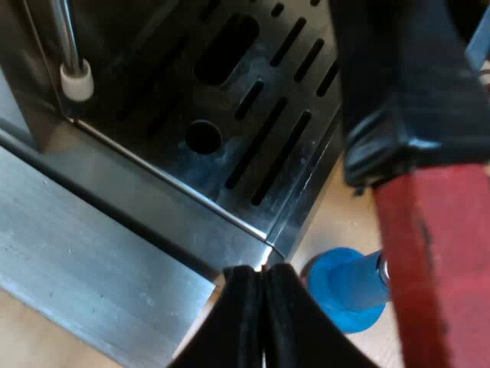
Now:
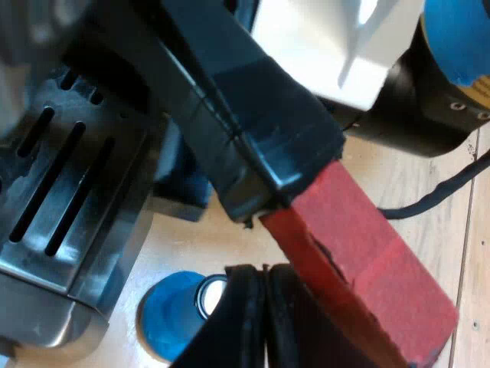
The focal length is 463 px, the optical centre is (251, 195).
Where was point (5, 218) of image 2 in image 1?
[222, 167]
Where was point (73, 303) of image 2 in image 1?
[270, 248]
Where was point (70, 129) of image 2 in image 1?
[275, 102]
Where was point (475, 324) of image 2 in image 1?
out of view
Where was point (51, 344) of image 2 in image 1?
hidden
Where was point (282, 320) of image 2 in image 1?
on the gripper
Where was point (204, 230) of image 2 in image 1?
[366, 214]
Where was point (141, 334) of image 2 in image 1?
hidden
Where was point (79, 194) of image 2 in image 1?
[279, 158]
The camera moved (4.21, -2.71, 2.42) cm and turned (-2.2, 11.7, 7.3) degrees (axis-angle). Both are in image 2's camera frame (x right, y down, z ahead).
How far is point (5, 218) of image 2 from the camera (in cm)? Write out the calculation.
Match in image 1: (222, 167)
Lens distortion: small
Corrected for the turn = (222, 167) rotated by (2.2, -11.7, -7.3) degrees = (120, 158)
Shift in x = 120 - 5 = 115 px
Pixels from centre = 120 - 251 = -131 px
Depth = (focal length × move right - pixels from centre × move ahead) / shift = (463 × 4.21 - (-131) × 2.42) / 115 = (1949.23 - (-317.02)) / 115 = 2266.25 / 115 = 19.7 cm
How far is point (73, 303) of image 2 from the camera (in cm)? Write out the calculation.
Match in image 1: (270, 248)
Lens distortion: small
Corrected for the turn = (270, 248) rotated by (2.2, -11.7, -7.3) degrees = (181, 234)
Shift in x = 181 - 73 = 108 px
Pixels from centre = 181 - 251 = -70 px
Depth = (focal length × move right - pixels from centre × move ahead) / shift = (463 × 4.21 - (-70) × 2.42) / 108 = (1949.23 - (-169.4)) / 108 = 2118.63 / 108 = 19.6 cm
